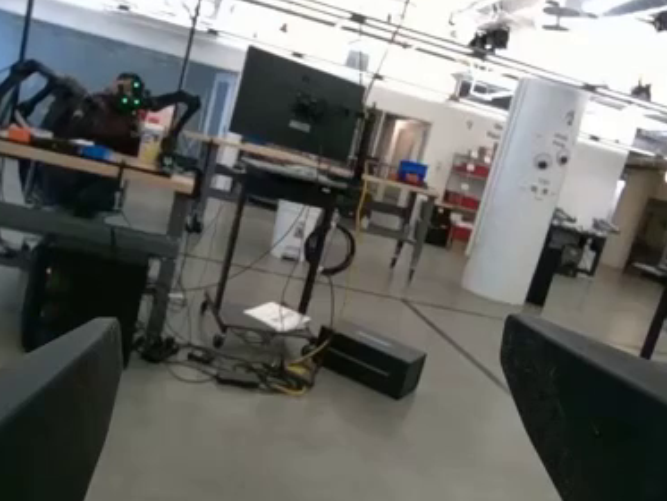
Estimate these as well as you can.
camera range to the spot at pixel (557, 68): 16 ft.
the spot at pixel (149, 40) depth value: 15 ft.
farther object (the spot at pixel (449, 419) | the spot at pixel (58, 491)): The spot at pixel (449, 419).
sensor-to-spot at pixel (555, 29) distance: 16 ft.
